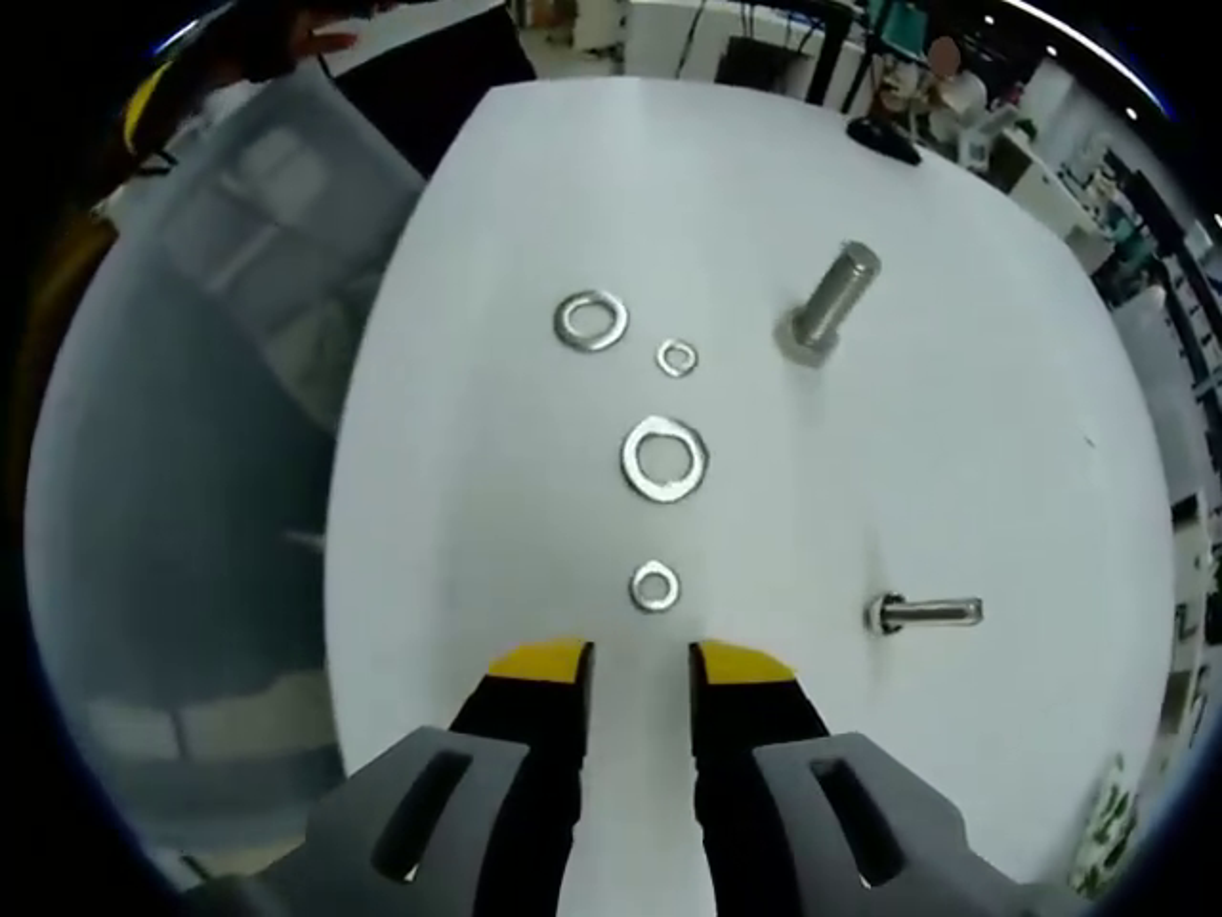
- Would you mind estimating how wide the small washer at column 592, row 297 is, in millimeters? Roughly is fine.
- about 34 millimetres
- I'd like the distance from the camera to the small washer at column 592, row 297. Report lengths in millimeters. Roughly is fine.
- about 186 millimetres
